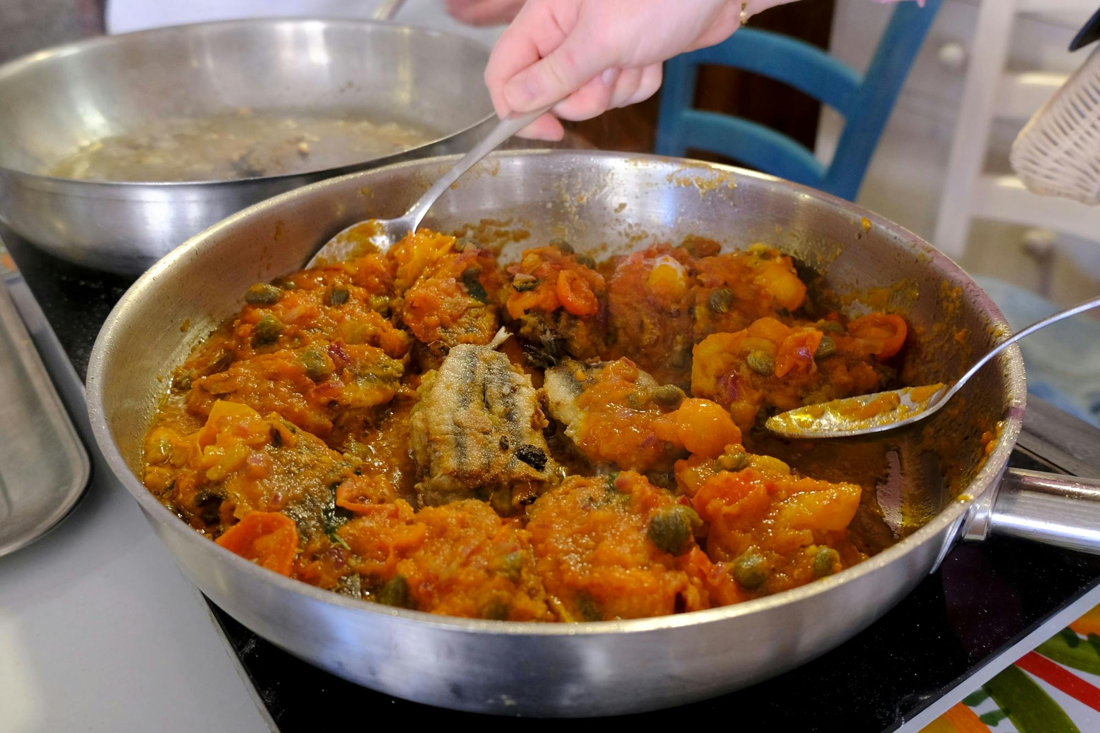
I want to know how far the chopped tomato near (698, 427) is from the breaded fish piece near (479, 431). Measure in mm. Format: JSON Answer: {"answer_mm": 79}
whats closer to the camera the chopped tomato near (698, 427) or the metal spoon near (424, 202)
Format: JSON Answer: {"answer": "chopped tomato"}
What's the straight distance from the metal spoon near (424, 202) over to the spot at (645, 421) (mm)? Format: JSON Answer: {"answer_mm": 150}
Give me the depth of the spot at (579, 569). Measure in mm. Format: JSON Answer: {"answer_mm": 320}
